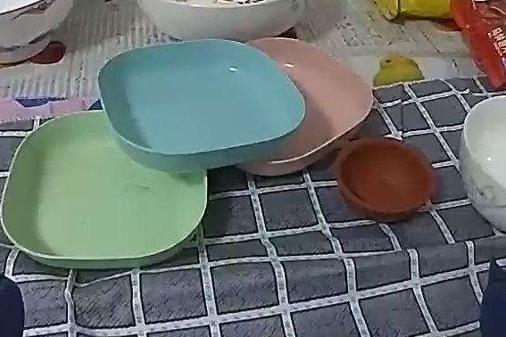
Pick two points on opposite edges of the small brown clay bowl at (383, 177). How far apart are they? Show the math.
Real span ≈ 7.0 cm
Edges: (336, 178), (434, 178)
Span in pixels = 434 − 336 = 98 px
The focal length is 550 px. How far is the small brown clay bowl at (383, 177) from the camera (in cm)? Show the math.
Distance from the camera = focal length × real span / span in pixels = 550 × 7.0 / 98 = 39.3 cm
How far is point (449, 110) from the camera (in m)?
0.474
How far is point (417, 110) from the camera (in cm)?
47.3
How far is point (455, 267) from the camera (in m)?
0.333
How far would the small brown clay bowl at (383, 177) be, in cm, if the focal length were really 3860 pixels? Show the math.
Distance from the camera = focal length × real span / span in pixels = 3860 × 7.0 / 98 = 275.7 cm
